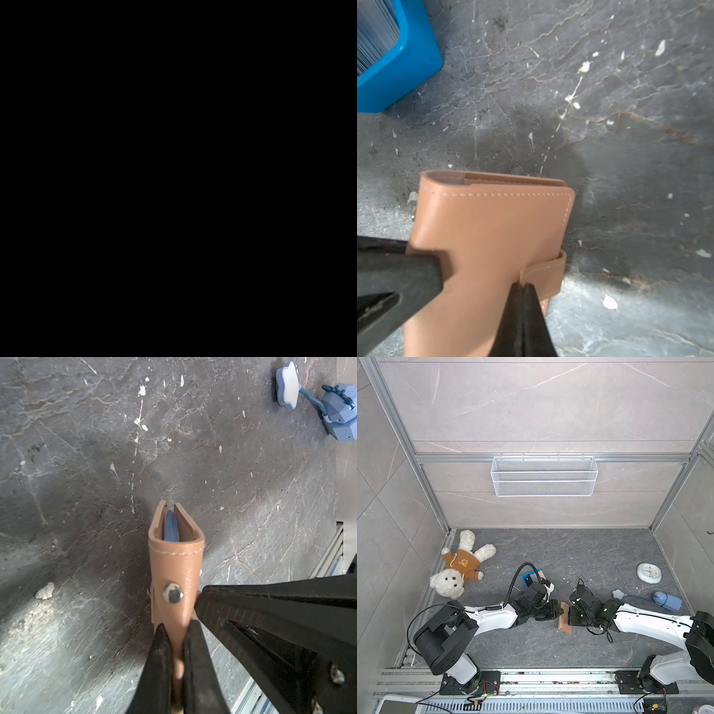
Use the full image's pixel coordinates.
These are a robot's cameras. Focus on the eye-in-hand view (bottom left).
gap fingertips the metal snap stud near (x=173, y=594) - 2.6cm
